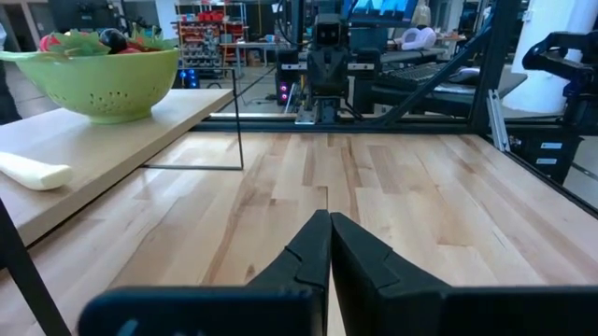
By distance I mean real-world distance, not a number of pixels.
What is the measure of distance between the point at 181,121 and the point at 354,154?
10.77 inches

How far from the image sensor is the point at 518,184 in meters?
0.368

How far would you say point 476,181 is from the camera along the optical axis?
0.377m

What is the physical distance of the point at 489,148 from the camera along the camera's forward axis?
44.6cm

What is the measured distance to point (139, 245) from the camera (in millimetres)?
303

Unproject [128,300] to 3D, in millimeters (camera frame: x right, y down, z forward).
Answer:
(-20, 15, 35)

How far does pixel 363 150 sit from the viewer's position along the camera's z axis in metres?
0.453

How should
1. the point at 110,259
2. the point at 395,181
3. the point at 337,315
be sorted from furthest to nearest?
1. the point at 395,181
2. the point at 110,259
3. the point at 337,315

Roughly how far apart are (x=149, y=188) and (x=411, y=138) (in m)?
0.390

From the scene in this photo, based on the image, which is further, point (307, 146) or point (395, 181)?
point (307, 146)

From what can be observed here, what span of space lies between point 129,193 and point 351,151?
30.6 cm

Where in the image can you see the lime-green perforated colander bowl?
(106, 86)

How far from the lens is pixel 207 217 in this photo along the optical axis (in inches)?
13.18

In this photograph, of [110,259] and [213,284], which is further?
[110,259]

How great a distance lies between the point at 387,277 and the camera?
0.061 metres

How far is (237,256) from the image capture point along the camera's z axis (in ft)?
0.940

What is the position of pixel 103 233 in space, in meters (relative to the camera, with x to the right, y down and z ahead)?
(-0.210, 0.067, 0.318)

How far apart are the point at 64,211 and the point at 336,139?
1.184 ft
